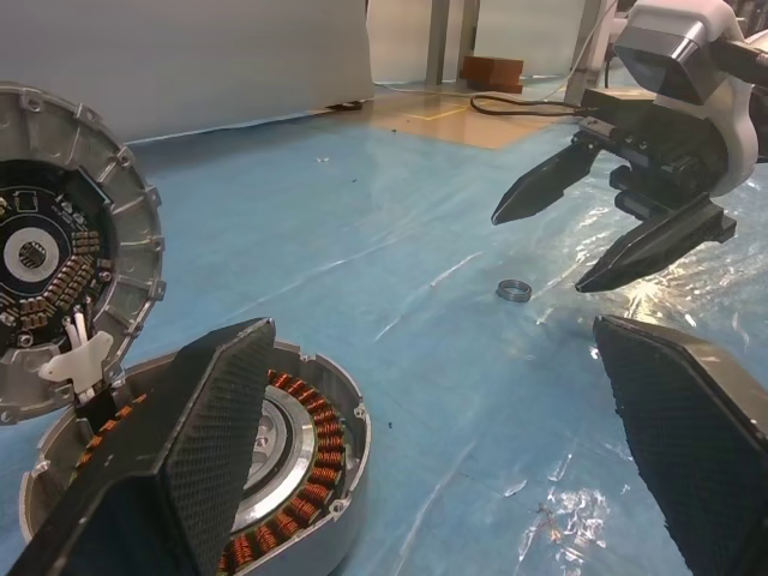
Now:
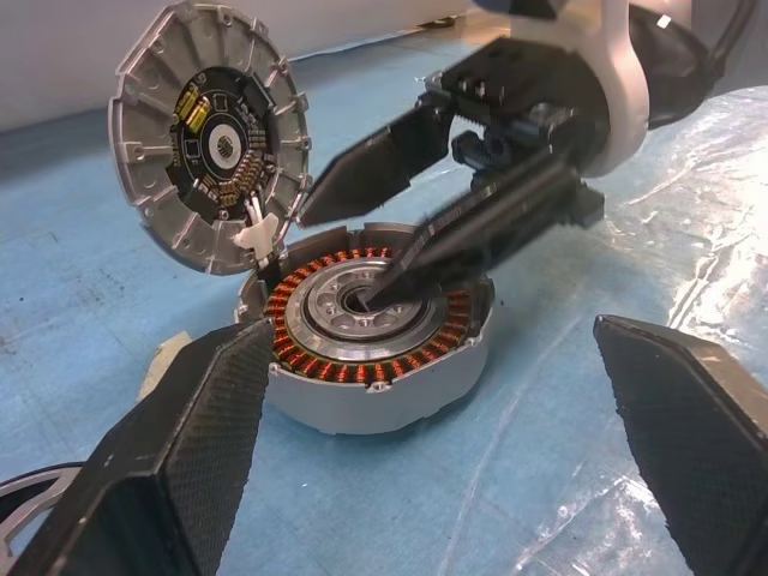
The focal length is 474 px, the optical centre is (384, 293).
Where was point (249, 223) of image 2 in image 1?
[65, 348]
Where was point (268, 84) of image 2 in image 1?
[101, 179]
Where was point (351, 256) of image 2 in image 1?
hidden
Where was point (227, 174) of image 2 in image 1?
[34, 288]
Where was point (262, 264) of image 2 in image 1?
[84, 398]
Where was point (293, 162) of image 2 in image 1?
[139, 267]
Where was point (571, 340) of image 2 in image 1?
[467, 469]
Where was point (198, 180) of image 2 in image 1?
out of view
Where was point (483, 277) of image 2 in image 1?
[359, 410]
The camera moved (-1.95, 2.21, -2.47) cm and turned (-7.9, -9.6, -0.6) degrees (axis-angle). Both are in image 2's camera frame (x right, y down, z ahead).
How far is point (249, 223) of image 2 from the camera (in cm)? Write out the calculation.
Match in image 1: (65, 348)
Lens distortion: small
Without the rotation = (65, 348) rotated by (7.9, 9.6, 0.6) degrees = (171, 278)
Shift in x = 171 − 249 = -78 px
Pixels from centre = 171 − 384 = -213 px
Depth = (focal length × move right − pixels from centre × move ahead) / shift = (474 × (-1.95) − (-213) × (-2.47)) / (-78) = (-924.3 − 526.11) / (-78) = -1450.41 / (-78) = 18.6 cm
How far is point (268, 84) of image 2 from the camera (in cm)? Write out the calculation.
Match in image 1: (101, 179)
Lens distortion: small
Without the rotation = (101, 179) rotated by (7.9, 9.6, 0.6) degrees = (192, 117)
Shift in x = 192 − 268 = -76 px
Pixels from centre = 192 − 384 = -192 px
Depth = (focal length × move right − pixels from centre × move ahead) / shift = (474 × (-1.95) − (-192) × (-2.47)) / (-76) = (-924.3 − 474.24) / (-76) = -1398.54 / (-76) = 18.4 cm
